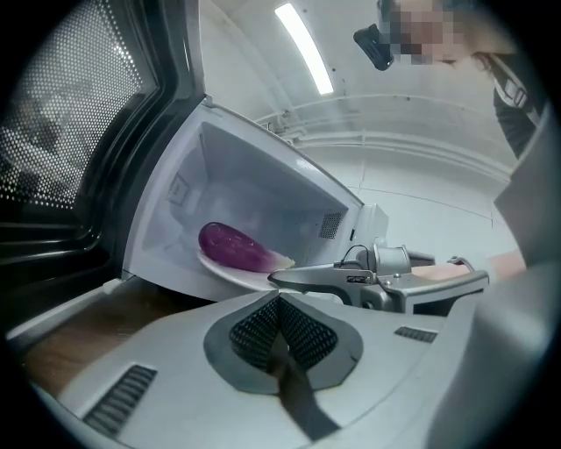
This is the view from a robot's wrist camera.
From where this photo was taken, how far away is the eggplant @ (235, 246) in inches?
5.8 in
Who's closer to the camera, pixel (210, 117) or pixel (351, 183)?
Pixel (210, 117)
I'd like the distance from the camera to pixel (375, 117). (Unit: inches)
62.7 in
Tell me whether pixel (240, 120) is closer to the camera than pixel (358, 271).
No
If you measured straight from pixel (210, 117) to the eggplant @ (235, 246) with a ruler, what would you get in inches?
6.6 in
what is distance of pixel (299, 272) to the camera
(Unit: inches)
5.4 in
